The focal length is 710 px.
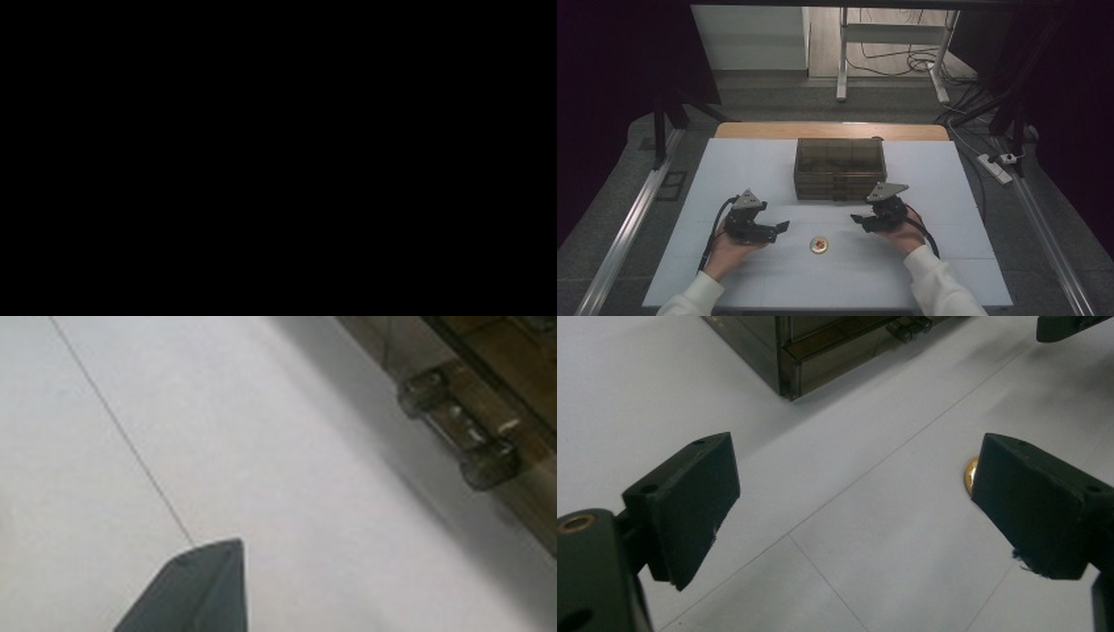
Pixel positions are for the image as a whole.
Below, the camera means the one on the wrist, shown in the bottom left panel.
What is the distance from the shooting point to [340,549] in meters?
0.17

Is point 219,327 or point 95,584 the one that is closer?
point 95,584

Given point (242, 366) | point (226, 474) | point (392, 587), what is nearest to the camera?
point (392, 587)

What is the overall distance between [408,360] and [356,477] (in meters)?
0.03

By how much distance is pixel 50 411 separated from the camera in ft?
0.64

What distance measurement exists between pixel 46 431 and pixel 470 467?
0.11m

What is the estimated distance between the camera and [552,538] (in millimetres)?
157

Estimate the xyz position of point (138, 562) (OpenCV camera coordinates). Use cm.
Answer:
(-3.2, 2.1, 16.7)

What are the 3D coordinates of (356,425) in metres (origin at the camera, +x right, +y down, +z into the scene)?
(0.021, -0.013, 0.191)

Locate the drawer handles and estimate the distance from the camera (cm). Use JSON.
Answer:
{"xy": [464, 422], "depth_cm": 16.2}

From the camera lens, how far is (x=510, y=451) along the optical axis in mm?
155

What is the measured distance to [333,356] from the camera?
8.12 inches

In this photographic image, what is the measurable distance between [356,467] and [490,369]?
42 millimetres

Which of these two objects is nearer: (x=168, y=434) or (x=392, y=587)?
(x=392, y=587)

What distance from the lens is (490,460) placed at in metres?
0.15

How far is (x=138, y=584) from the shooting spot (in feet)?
0.53

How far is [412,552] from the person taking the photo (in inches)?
6.51
